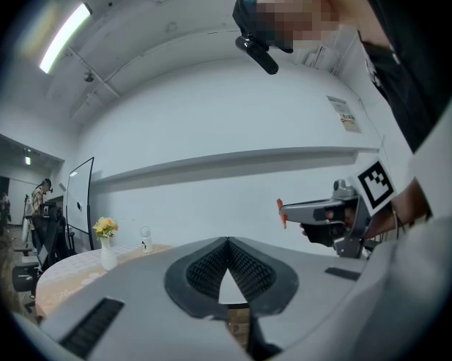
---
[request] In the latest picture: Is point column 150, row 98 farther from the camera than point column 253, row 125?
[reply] yes
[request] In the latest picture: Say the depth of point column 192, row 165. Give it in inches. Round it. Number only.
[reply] 40
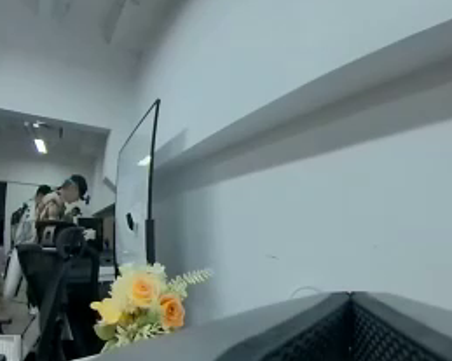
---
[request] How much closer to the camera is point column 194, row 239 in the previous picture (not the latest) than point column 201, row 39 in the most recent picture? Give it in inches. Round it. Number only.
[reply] 21
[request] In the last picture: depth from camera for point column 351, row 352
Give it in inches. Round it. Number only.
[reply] 4
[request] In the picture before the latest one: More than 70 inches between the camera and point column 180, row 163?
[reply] no
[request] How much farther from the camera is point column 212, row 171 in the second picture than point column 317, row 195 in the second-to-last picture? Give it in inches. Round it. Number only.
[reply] 23
